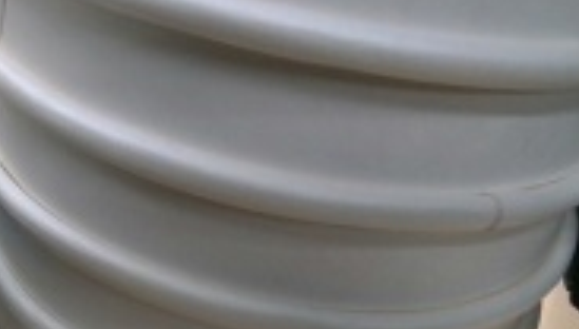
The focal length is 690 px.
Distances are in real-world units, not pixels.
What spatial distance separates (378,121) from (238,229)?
15 millimetres

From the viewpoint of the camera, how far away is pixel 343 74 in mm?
52

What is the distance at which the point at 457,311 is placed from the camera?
0.067 m

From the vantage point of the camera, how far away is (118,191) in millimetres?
59

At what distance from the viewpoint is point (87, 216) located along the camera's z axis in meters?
0.061

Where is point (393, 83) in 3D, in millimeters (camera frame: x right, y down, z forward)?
(8, -6, 53)

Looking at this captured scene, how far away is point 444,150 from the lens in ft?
0.187

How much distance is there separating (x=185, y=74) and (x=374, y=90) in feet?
0.048

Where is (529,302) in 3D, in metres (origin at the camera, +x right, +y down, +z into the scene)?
(0.023, 0.014, 0.072)

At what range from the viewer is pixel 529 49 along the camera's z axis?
0.055m

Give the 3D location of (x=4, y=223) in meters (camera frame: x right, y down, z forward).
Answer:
(-0.030, 0.006, 0.070)

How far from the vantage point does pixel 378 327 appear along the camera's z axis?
2.47 inches

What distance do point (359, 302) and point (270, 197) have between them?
0.014 metres

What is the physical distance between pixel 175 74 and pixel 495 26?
0.080 ft

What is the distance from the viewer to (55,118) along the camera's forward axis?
0.057 m

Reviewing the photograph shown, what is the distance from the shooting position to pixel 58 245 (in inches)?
2.43

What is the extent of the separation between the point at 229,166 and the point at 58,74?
17 mm
